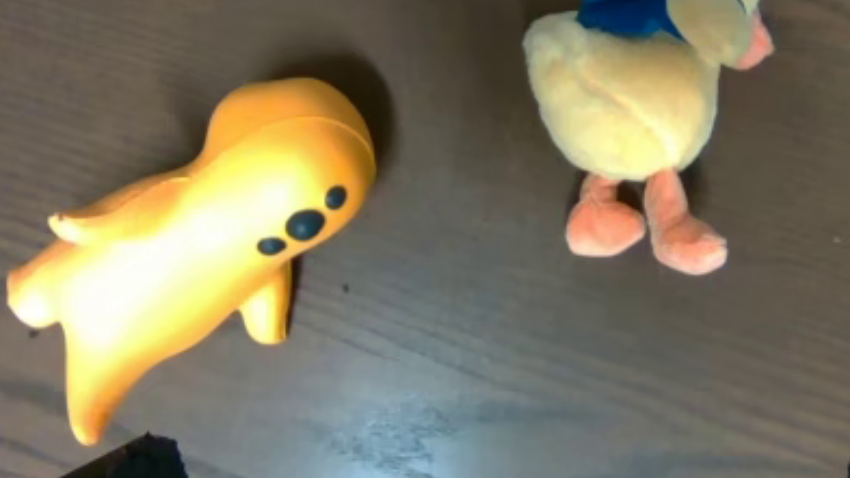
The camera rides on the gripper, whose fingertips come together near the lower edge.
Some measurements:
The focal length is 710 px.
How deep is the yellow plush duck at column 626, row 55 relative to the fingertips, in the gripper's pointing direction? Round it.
Roughly 17 centimetres

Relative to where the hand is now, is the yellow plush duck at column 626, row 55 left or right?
Right

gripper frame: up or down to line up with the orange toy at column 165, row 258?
Down

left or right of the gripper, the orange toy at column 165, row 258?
Left

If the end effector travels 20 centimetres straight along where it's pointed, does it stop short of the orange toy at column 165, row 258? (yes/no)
No

